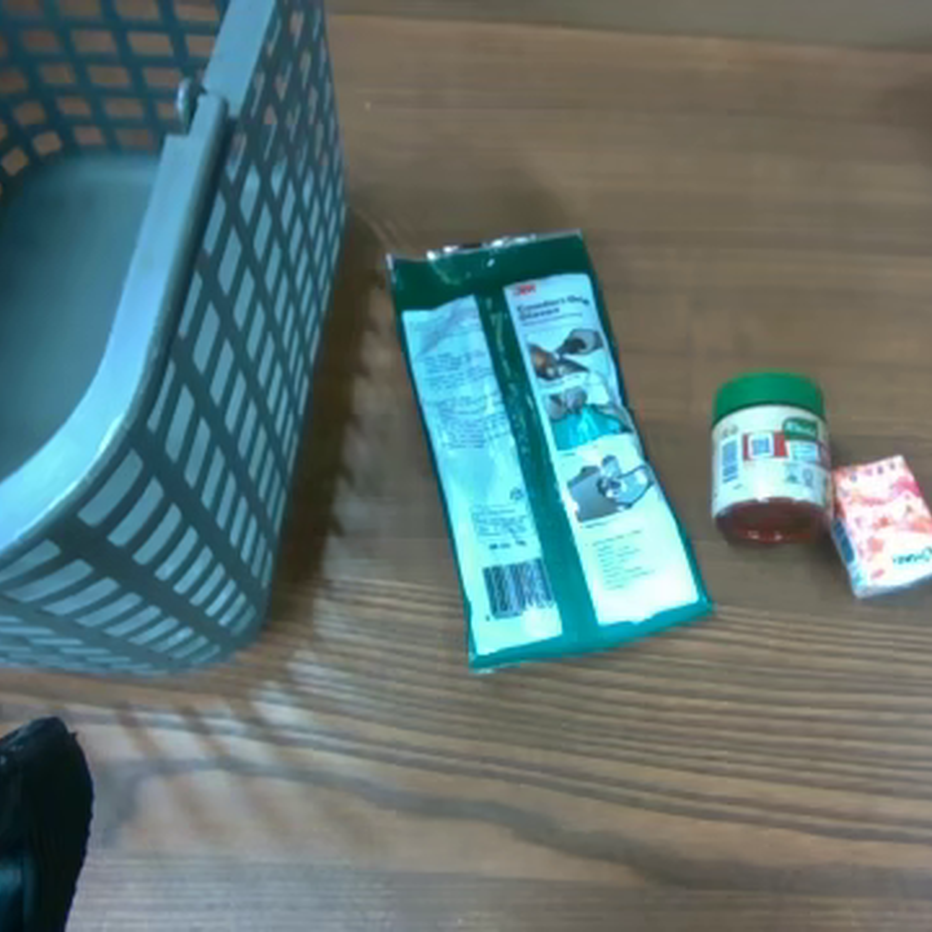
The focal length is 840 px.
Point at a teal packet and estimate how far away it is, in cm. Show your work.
Position in the image: (570, 542)
Opposite edges: (436, 466), (633, 424)
Span in pixels = √((633 − 436)² + (466 − 424)²) = 201 px
Real span ≈ 12.3 cm
Depth = focal length × real span ÷ span in pixels = 840 × 12.3 ÷ 201 = 51.4 cm
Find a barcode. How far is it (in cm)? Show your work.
Position in the image: (519, 586)
Opposite edges: (487, 595), (547, 580)
Span in pixels = √((547 − 487)² + (595 − 580)²) = 62 px
Real span ≈ 3.5 cm
Depth = focal length × real span ÷ span in pixels = 840 × 3.5 ÷ 62 = 47.4 cm
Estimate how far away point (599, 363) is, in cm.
53.8
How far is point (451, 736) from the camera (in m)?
0.453
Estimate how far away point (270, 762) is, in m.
0.444
